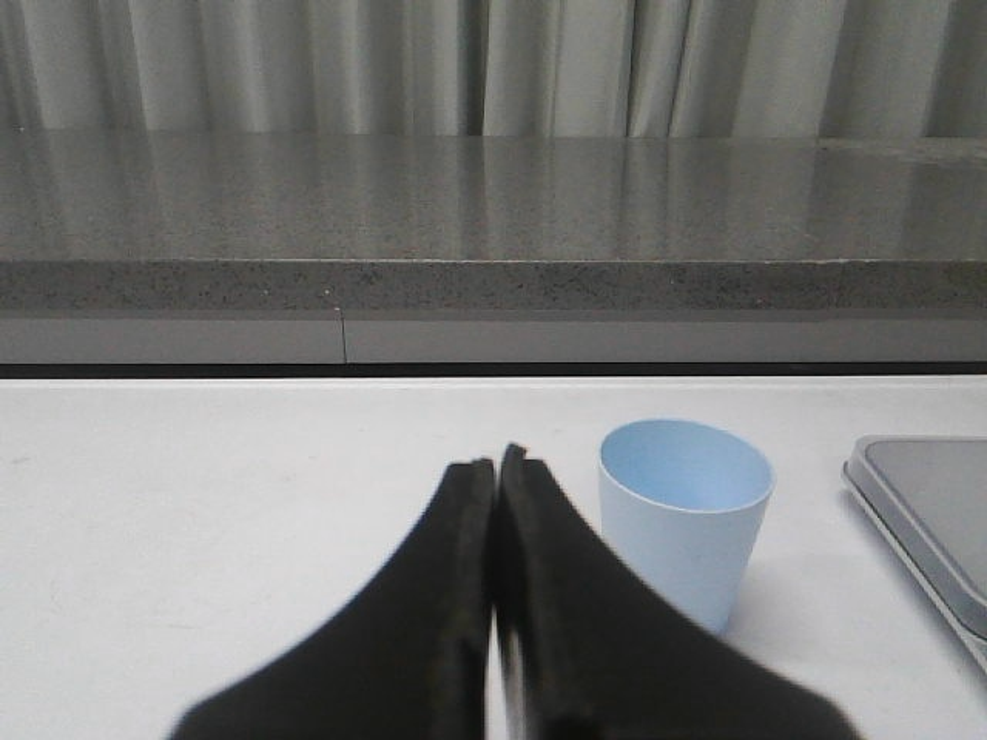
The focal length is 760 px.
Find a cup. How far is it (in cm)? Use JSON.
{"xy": [687, 486], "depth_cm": 37.5}
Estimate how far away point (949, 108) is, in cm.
117.5
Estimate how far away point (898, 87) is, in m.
1.159
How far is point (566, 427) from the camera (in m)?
0.510
